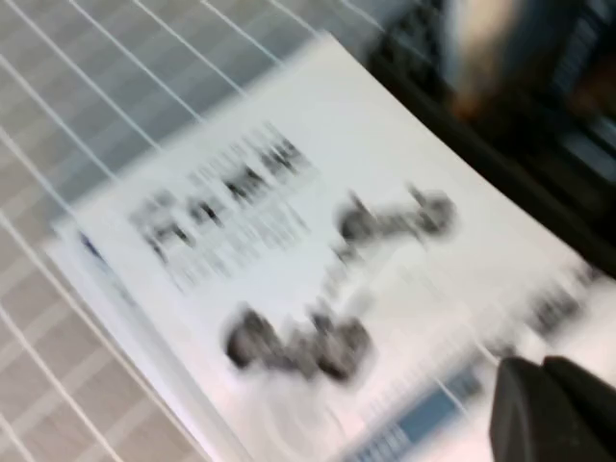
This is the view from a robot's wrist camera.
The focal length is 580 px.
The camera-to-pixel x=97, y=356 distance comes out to 38.4 centimetres.
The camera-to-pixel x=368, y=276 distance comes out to 30.4 centimetres.
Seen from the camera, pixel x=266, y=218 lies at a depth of 32.5 centimetres.
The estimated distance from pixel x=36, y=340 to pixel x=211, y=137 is 18.2 centimetres.
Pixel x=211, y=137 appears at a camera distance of 35.1 centimetres.
